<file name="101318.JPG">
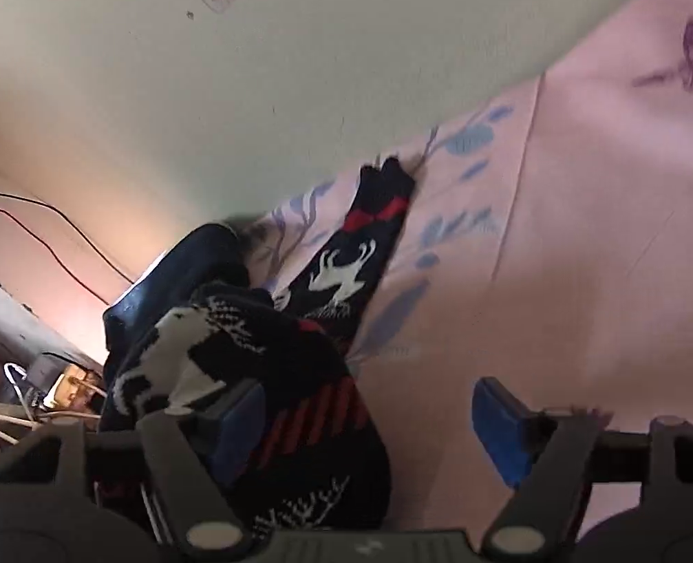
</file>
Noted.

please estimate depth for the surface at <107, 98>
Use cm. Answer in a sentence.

Looking through the camera, the surface at <107, 98> is about 45.5 centimeters away.

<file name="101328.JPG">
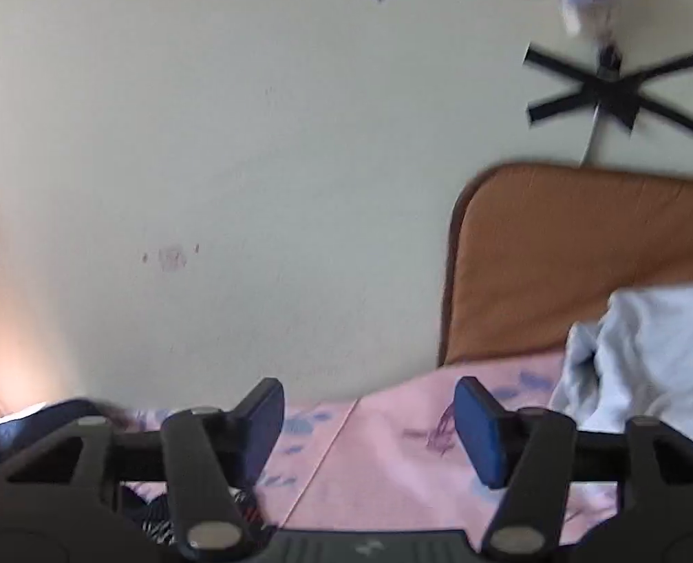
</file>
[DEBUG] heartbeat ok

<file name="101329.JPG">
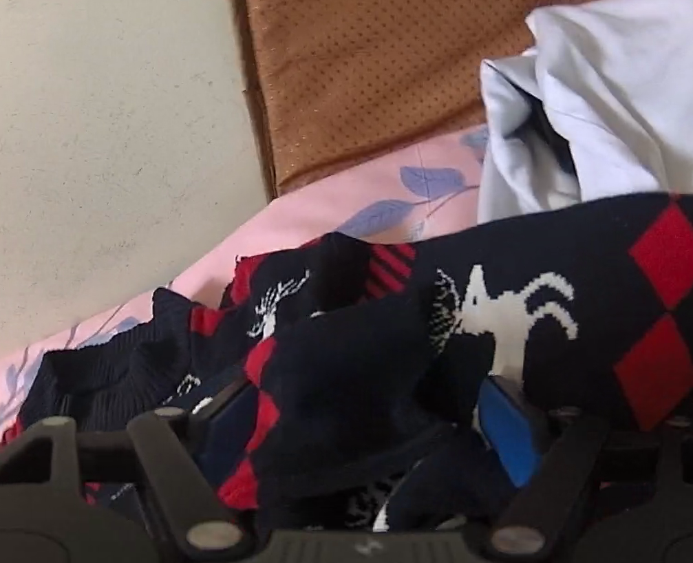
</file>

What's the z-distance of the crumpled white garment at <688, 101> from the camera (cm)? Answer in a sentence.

The crumpled white garment at <688, 101> sits 16.6 centimeters from the camera.

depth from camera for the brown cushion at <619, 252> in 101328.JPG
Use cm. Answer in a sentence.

The brown cushion at <619, 252> in 101328.JPG sits 43.1 centimeters from the camera.

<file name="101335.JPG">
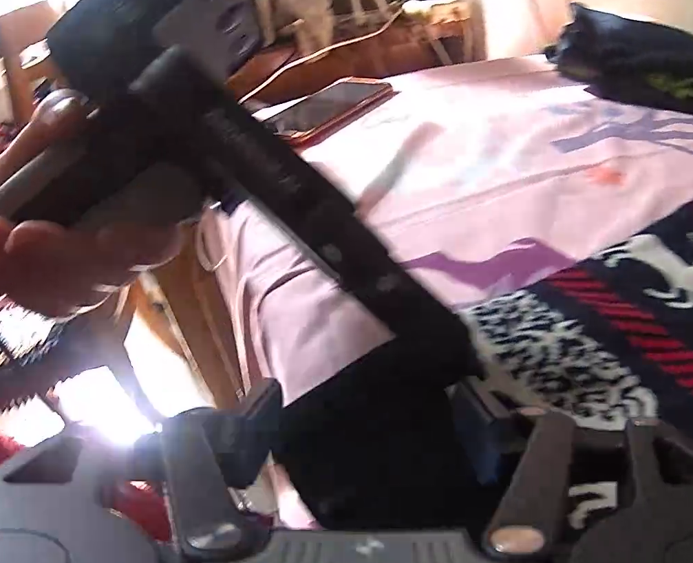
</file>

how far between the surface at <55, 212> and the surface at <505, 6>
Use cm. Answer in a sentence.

A string stretched from the surface at <55, 212> to the surface at <505, 6> would measure 69.9 centimeters.

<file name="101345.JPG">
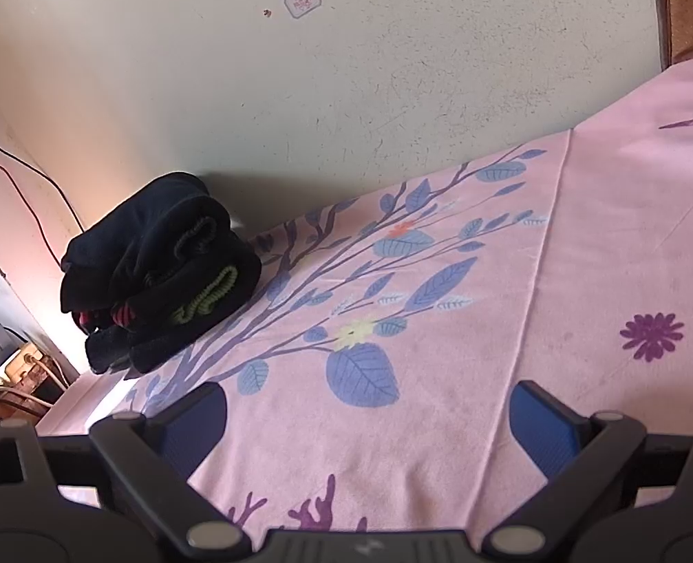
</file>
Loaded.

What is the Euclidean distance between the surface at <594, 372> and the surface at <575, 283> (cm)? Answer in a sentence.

The distance of the surface at <594, 372> from the surface at <575, 283> is about 5.6 centimeters.

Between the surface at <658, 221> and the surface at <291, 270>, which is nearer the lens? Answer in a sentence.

Of the surface at <291, 270> and the surface at <658, 221>, nearest the camera position is the surface at <658, 221>.

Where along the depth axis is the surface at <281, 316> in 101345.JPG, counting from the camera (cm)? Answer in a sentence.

Along the camera's viewing axis, the surface at <281, 316> in 101345.JPG is 34.0 centimeters out.

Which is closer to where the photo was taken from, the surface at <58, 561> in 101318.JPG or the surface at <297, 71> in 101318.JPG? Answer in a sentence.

Comparing how far the surface at <58, 561> in 101318.JPG and the surface at <297, 71> in 101318.JPG are from the camera, the nearer is the surface at <58, 561> in 101318.JPG.

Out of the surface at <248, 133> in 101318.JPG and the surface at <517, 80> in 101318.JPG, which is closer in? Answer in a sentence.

Looking at the surface at <248, 133> in 101318.JPG and the surface at <517, 80> in 101318.JPG, the camera sits closer to the surface at <517, 80> in 101318.JPG.

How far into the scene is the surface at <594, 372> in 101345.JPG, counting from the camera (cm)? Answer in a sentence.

The distance between the lens and the surface at <594, 372> in 101345.JPG is 15.4 centimeters.

